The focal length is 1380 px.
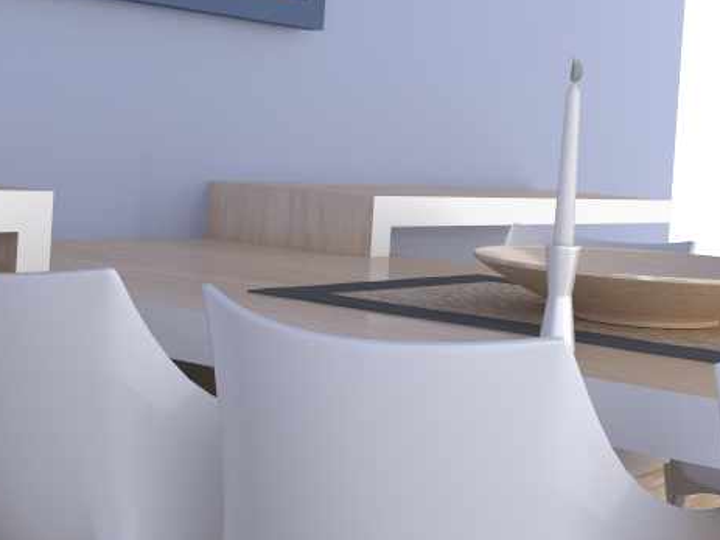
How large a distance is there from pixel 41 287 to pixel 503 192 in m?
2.09

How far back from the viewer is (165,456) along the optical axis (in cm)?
161

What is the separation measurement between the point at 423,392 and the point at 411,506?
0.35ft

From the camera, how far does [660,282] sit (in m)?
1.69

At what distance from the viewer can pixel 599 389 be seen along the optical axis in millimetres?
1411

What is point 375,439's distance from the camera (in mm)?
1238

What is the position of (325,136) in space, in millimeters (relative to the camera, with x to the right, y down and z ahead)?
(-81, -319, 3300)

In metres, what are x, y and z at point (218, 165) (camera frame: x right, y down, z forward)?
(-0.31, -0.23, 3.04)

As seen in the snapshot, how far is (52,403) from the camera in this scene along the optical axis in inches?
62.1

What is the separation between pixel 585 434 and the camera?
1195 millimetres

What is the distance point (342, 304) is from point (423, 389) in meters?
0.72

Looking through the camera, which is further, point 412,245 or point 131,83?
point 412,245

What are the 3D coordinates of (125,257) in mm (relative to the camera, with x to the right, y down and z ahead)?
(-405, -23, 2453)

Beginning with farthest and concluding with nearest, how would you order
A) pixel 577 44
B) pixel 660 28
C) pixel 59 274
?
pixel 660 28 > pixel 577 44 > pixel 59 274

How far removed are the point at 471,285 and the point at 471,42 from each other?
1.57 m

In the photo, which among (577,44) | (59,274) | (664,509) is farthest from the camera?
(577,44)

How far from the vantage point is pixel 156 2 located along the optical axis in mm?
2767

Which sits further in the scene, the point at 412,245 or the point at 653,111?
the point at 653,111

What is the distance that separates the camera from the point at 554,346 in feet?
3.80

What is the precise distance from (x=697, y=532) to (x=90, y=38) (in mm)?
1769

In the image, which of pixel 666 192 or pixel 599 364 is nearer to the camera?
pixel 599 364

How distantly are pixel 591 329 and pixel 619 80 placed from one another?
269 centimetres

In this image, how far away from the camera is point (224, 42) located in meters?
3.02
